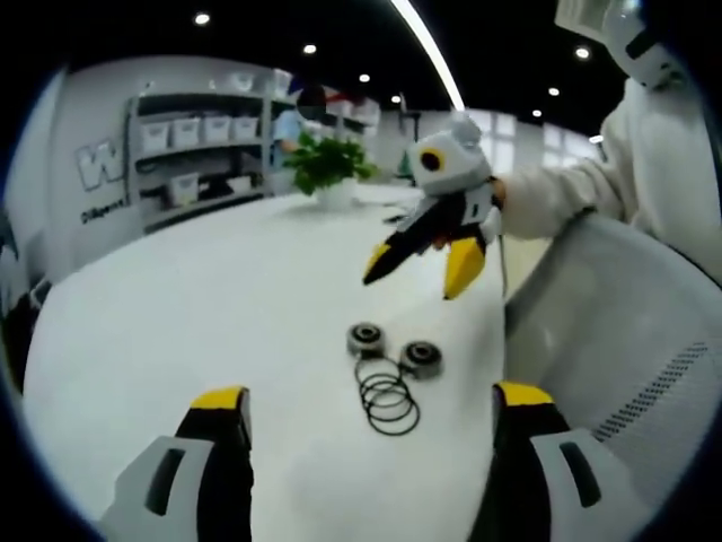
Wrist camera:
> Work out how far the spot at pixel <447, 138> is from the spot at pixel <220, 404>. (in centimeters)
26.4cm
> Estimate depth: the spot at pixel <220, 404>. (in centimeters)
7.7cm
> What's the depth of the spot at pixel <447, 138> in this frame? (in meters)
0.197m
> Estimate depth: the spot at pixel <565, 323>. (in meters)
0.207m
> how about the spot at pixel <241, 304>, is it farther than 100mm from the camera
Yep
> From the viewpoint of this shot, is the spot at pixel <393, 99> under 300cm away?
Nope
